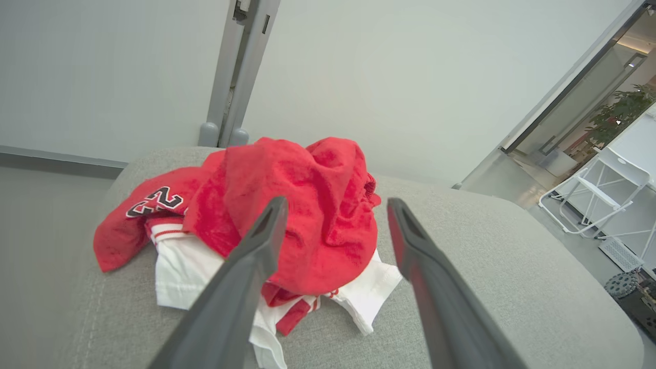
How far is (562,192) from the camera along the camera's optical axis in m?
2.693

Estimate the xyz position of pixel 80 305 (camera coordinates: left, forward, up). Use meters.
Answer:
(0.208, 0.200, -0.101)

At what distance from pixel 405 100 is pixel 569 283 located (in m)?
0.596

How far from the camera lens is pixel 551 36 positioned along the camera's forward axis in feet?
2.361

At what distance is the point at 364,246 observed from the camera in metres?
0.201

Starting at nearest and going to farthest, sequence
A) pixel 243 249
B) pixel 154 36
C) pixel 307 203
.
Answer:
pixel 243 249, pixel 307 203, pixel 154 36

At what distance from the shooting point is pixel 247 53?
0.536 m

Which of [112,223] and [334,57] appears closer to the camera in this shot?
[112,223]

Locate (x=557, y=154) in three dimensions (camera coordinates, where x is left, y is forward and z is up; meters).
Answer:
(-3.596, 3.836, 0.467)

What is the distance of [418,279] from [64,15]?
0.660 meters

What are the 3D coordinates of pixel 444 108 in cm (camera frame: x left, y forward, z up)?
(-37.5, 80.3, 24.4)

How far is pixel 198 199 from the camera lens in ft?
0.646

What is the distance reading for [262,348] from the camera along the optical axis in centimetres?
18.7

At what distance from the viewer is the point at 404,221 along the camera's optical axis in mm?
92

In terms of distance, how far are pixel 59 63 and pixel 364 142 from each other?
0.727 meters

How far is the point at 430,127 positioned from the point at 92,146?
0.939 meters

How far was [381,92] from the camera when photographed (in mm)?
695

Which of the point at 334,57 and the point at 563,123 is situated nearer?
the point at 334,57

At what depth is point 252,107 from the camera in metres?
0.620

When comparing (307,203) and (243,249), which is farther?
(307,203)

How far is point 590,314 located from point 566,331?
0.160 m

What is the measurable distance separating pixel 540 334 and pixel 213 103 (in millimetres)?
749

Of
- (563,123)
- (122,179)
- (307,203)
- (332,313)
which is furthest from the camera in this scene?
(563,123)
